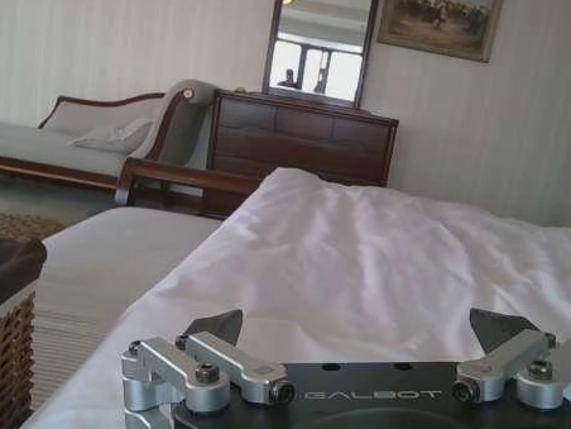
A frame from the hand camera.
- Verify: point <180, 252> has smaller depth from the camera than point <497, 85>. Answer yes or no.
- Yes.
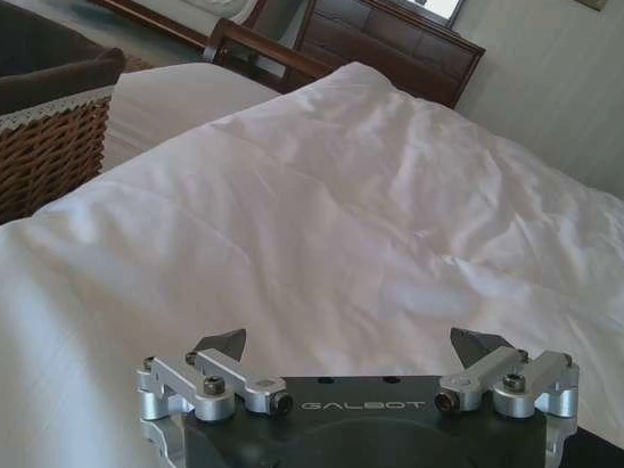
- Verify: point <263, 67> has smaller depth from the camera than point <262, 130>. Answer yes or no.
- No.
